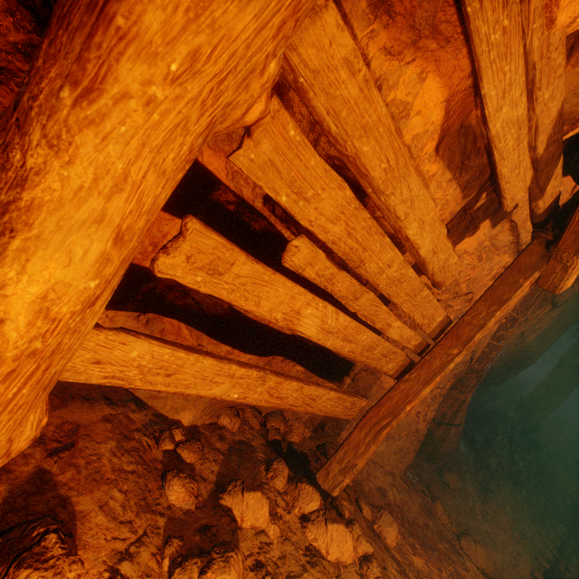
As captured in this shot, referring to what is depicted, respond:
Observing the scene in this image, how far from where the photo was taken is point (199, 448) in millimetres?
2246

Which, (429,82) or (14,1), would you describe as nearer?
(14,1)

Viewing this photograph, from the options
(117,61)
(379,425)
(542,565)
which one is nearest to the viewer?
(117,61)

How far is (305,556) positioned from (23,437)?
6.67 ft

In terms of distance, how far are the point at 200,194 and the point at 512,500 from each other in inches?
273

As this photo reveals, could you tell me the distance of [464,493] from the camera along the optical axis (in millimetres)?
4609

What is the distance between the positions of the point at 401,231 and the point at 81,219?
1481mm

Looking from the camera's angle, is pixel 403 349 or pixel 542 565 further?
pixel 542 565

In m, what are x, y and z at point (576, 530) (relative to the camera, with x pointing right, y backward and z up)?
(4.72, -4.76, -3.96)

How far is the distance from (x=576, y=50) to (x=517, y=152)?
68cm

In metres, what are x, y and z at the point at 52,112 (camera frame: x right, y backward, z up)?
(-0.41, -0.50, 0.30)

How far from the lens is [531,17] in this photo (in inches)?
50.4

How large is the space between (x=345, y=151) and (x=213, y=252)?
0.68 meters

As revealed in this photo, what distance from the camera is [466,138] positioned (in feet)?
6.25

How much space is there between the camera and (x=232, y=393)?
1599mm

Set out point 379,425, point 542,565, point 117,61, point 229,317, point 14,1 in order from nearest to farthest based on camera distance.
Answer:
point 117,61 < point 14,1 < point 229,317 < point 379,425 < point 542,565

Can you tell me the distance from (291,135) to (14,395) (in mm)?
1111

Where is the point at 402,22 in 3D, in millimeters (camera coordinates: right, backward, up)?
(521, -1340, 1237)

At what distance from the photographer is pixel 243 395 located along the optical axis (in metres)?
1.66

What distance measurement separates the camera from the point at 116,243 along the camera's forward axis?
2.07 ft

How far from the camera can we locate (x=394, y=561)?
2.62 metres

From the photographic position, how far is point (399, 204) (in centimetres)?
147
